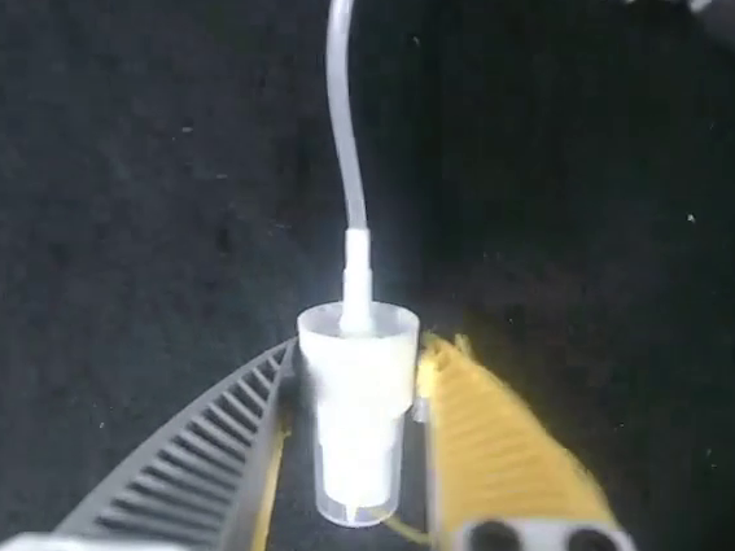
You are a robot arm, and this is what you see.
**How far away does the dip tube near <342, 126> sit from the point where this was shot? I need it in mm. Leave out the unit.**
131

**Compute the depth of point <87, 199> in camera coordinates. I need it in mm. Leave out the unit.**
150

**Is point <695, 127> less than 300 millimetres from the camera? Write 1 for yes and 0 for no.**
1

